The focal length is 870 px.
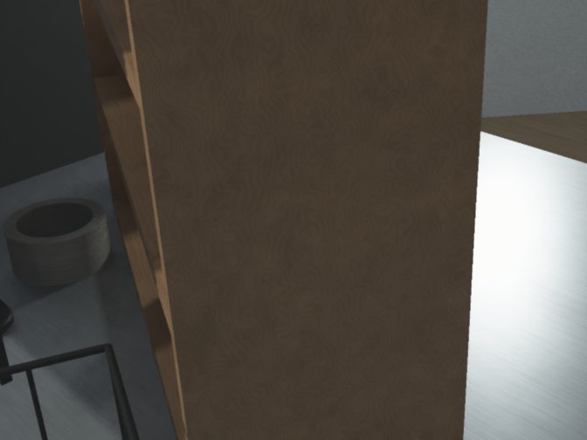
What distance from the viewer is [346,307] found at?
21.04 inches

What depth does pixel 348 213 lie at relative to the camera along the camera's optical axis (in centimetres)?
50.5

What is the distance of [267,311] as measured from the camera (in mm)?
518

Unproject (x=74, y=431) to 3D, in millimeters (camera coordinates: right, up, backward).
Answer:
(-169, -163, -678)

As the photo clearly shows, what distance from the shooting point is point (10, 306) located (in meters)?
0.841

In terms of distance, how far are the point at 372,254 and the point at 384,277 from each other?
0.020 meters

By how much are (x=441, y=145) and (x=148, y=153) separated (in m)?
0.168

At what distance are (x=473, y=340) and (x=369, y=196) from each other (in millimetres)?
299

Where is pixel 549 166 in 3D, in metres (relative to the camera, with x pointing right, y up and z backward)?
(0.317, 0.066, -1.064)

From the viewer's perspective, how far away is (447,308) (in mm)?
559

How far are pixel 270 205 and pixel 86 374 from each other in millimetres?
331

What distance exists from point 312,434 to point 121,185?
49.9 cm

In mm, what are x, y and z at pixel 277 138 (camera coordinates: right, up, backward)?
(-9, 44, -471)

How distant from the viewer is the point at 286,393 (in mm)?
550

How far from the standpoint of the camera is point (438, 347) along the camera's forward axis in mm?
571

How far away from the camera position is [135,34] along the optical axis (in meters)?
0.425

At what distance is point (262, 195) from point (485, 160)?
0.662m

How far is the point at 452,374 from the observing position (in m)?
0.586
